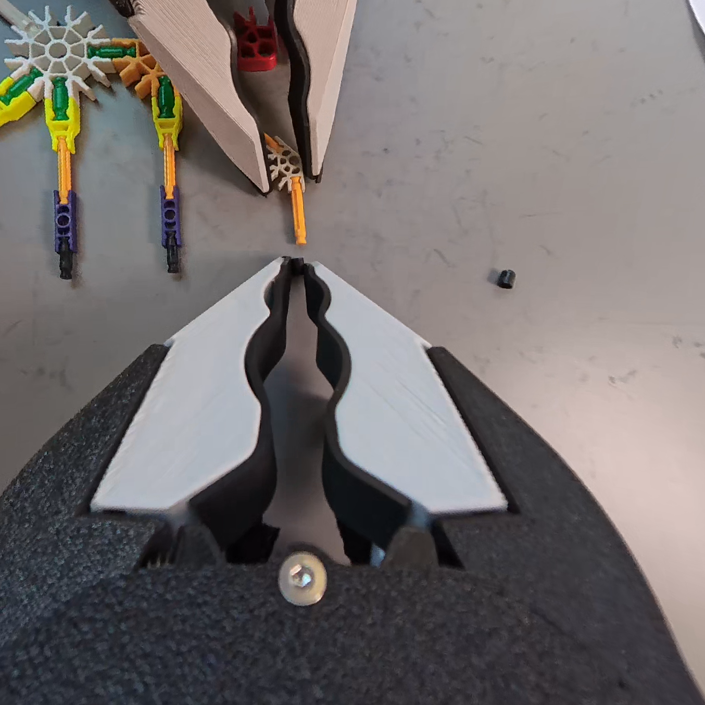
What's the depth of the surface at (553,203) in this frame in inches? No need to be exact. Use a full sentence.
The camera sees the surface at (553,203) at a depth of 7 inches.

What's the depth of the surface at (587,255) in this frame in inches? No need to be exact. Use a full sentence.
The camera sees the surface at (587,255) at a depth of 7 inches.

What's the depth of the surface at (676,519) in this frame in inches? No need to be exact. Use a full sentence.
The camera sees the surface at (676,519) at a depth of 7 inches.

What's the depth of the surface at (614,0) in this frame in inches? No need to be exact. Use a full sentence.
The camera sees the surface at (614,0) at a depth of 7 inches.

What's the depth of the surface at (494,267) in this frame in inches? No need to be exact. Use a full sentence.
The camera sees the surface at (494,267) at a depth of 7 inches.

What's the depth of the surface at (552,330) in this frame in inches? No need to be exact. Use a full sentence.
The camera sees the surface at (552,330) at a depth of 7 inches.

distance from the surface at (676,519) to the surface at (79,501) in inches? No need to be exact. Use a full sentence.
The actual distance between the surface at (676,519) and the surface at (79,501) is close to 8 inches.

